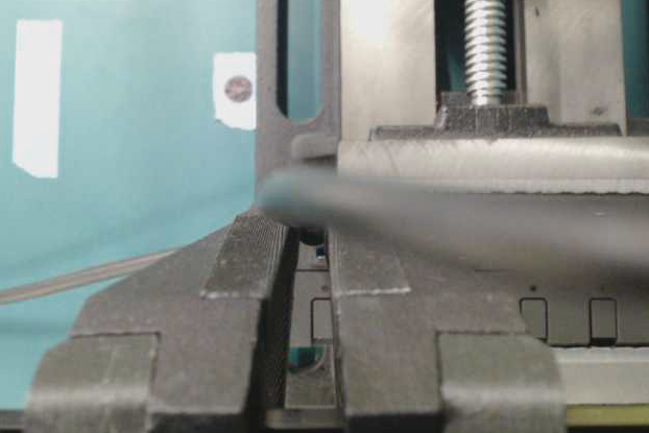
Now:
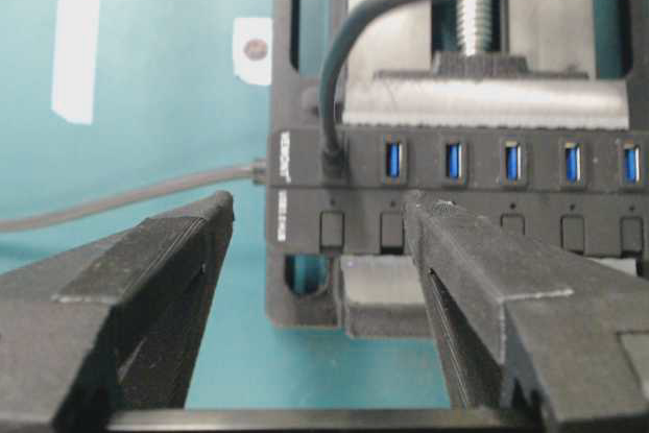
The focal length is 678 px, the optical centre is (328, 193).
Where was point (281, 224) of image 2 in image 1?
hidden
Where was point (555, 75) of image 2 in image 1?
[581, 128]
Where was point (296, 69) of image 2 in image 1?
[285, 113]
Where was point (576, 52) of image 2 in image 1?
[603, 92]
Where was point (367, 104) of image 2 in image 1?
[364, 171]
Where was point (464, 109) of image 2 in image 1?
[476, 172]
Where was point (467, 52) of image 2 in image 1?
[478, 102]
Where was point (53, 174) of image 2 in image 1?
[16, 236]
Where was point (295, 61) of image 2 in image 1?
[283, 103]
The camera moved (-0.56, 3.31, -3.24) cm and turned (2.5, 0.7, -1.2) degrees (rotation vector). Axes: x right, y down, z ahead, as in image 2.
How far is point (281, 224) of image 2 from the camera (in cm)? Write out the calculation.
Same point in image 1: hidden, so can't triangulate
Depth ≈ 23.1 cm
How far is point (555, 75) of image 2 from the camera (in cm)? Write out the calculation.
Same point in image 1: (581, 128)
Lens distortion: small
Corrected for the turn = (581, 128) rotated by (-2.5, -0.7, 1.2) degrees = (572, 163)
Disparity in y = 163 − 75 = 88 px
Pixels from centre = 163 − 193 = -30 px
Depth = (focal length × move down − pixels from centre × move ahead) ÷ disparity = (678 × 3.31 − (-30) × (-3.24)) ÷ 88 = (2244.18 − 97.2) ÷ 88 = 2146.98 ÷ 88 = 24.4 cm
